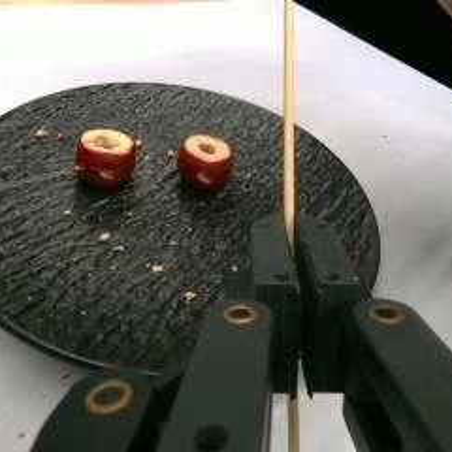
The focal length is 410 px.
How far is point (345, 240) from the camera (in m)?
0.212
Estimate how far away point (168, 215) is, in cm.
20.9
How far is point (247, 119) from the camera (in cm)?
27.7
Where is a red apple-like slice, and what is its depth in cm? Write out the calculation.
Location: (106, 145)
Edge pixels: (76, 157), (134, 157)
Span in the image = 134 − 76 = 58 px
True span ≈ 2.8 cm
Distance from the camera = focal length × true span ÷ span in the image = 410 × 2.8 ÷ 58 = 19.8 cm
